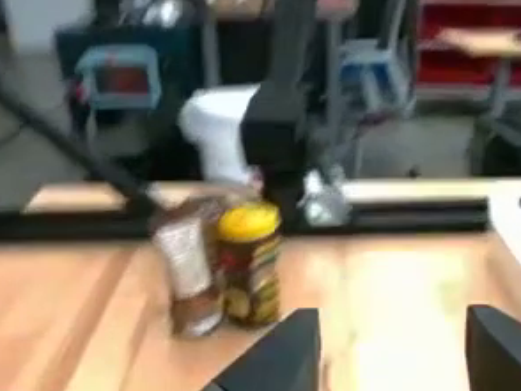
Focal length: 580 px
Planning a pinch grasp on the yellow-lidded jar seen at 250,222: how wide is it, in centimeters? Approx. 4.7cm.
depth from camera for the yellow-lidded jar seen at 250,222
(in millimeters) Approx. 490mm.
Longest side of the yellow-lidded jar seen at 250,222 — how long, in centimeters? Approx. 10.9cm.
